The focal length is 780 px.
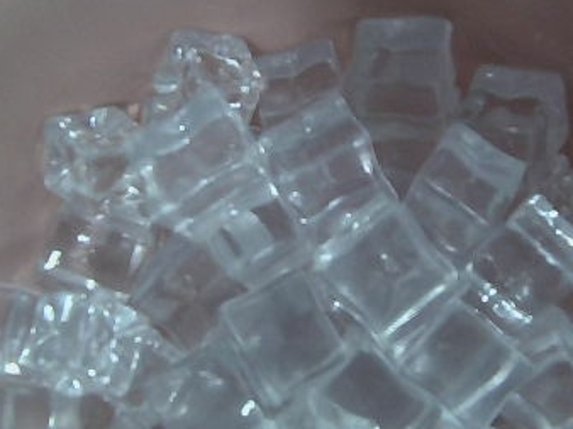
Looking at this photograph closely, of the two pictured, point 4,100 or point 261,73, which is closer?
point 4,100

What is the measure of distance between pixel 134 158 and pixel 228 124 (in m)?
0.02

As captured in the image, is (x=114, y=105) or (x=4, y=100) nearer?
(x=4, y=100)

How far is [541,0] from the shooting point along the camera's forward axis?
157 mm

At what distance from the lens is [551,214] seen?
0.590 ft

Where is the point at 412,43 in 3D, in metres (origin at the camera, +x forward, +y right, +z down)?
(0.180, 0.029, -0.040)

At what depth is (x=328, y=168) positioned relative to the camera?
17.8cm

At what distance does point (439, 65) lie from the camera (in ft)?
0.59

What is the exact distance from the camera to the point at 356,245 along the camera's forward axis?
0.17 meters

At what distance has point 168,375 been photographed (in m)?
0.18

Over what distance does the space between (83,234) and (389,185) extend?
0.233 ft

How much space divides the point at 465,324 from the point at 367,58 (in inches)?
2.57

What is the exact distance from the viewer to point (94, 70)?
17.5 centimetres

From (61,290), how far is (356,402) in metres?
0.07

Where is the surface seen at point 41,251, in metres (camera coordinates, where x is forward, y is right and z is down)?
(0.188, -0.057, 0.009)

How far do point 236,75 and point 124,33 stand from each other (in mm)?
28

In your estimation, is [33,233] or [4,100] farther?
[33,233]

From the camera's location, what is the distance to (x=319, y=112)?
7.05 inches

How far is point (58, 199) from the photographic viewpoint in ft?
0.61

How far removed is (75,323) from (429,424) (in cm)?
8.1

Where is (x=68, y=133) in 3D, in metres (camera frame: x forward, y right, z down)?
(0.181, -0.049, -0.018)
